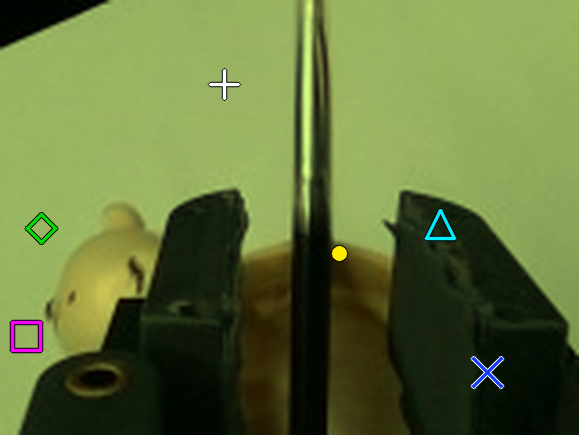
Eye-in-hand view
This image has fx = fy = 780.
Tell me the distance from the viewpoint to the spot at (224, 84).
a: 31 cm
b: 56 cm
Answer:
a: 31 cm
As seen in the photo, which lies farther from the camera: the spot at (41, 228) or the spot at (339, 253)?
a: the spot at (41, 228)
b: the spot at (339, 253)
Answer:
a: the spot at (41, 228)
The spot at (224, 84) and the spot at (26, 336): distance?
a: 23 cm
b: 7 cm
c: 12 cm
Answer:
c: 12 cm
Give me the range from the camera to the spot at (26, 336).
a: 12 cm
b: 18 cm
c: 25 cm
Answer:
c: 25 cm
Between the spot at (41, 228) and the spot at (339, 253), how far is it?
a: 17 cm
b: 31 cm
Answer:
a: 17 cm
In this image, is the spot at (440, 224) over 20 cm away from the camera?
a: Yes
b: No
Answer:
b: No
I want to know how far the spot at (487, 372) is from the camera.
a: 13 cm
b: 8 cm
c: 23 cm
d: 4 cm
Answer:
b: 8 cm
